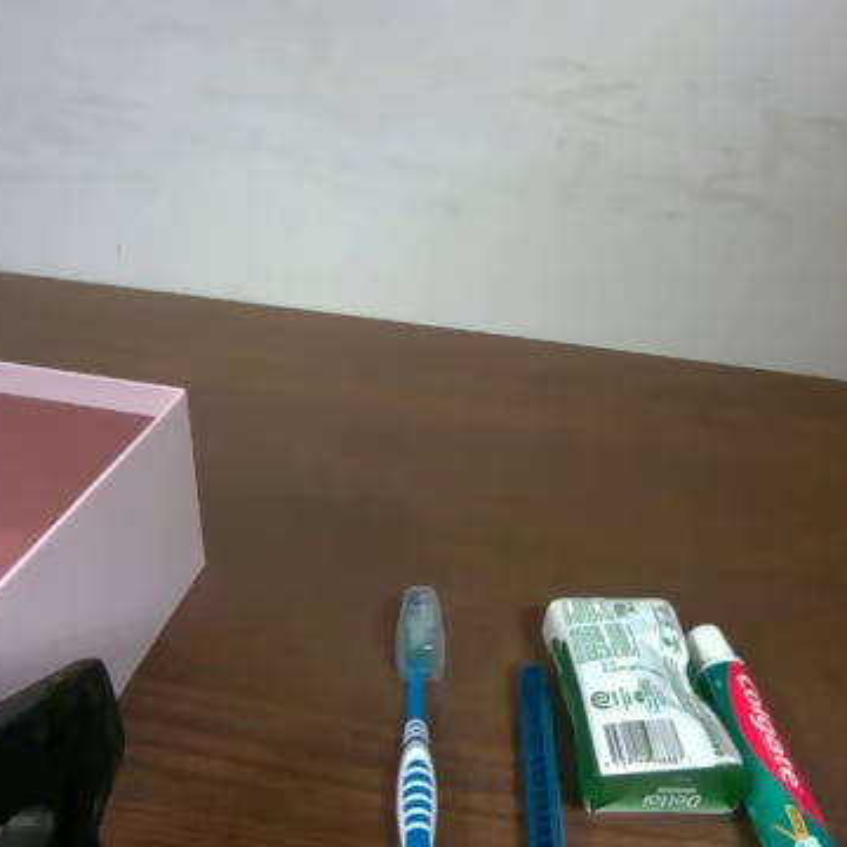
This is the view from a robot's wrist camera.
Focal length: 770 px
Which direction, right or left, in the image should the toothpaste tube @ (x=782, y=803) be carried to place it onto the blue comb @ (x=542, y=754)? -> Left.
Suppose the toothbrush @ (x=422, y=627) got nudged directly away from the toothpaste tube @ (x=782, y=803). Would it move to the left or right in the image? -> Left.
